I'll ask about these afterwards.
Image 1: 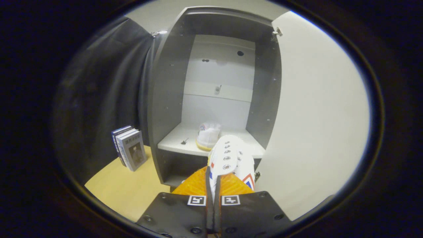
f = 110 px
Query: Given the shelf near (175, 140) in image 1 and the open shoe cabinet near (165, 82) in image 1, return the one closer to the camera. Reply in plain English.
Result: The open shoe cabinet is nearer.
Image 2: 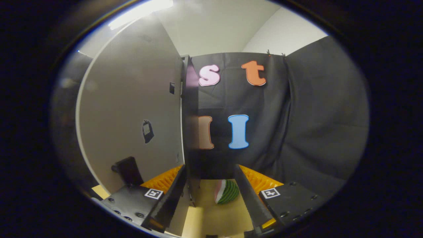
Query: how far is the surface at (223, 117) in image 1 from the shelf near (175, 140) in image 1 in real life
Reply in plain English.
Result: Looks like 30 centimetres.
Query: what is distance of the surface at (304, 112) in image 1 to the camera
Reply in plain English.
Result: It's roughly 17 centimetres from the lens.
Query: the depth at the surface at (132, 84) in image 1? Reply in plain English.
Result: Maybe 63 centimetres.
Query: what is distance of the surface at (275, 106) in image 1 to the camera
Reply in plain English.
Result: 30 centimetres from the camera.
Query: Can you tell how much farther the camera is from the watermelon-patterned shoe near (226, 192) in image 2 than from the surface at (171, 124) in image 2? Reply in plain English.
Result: About 23 centimetres further away.
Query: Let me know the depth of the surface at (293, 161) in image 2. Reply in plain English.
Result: About 63 centimetres from the camera.
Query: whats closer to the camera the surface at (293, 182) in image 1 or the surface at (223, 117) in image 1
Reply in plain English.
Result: That would be the surface at (293, 182) in image 1.
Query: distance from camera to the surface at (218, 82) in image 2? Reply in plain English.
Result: The depth is 81 centimetres.
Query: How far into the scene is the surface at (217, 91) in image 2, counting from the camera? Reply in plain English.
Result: Somewhere near 82 centimetres.
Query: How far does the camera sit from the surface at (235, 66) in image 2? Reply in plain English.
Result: Maybe 77 centimetres.
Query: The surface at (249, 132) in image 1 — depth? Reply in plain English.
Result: I'd say 50 centimetres.
